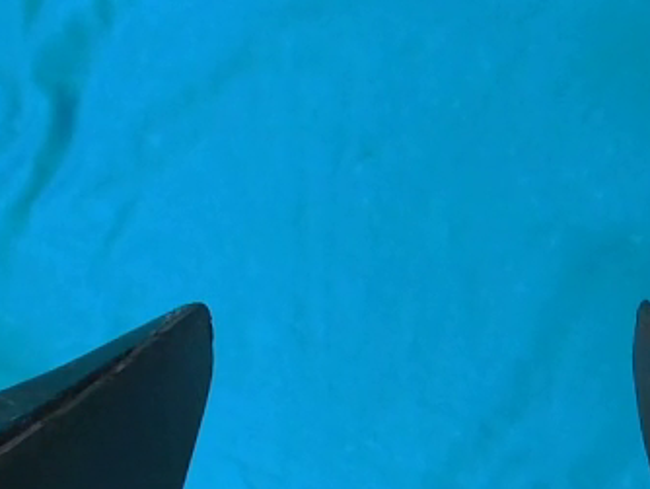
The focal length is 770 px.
Verify: pixel 575,36 has smaller depth from the camera than pixel 433,312. Answer yes or no. Yes
Need depth of pixel 24,480 from the camera. 3.6 inches
Does pixel 341,8 or pixel 160,193 sit farther from the camera? Pixel 160,193
which is nearer, pixel 450,433 or pixel 252,376 Pixel 450,433
What distance is there between pixel 450,433 and pixel 24,480? 8.9 inches
Give the 3D distance separating pixel 160,193 and pixel 433,312. 5.2 inches
I'm wondering how far pixel 341,8 is from pixel 252,376. 6.4 inches
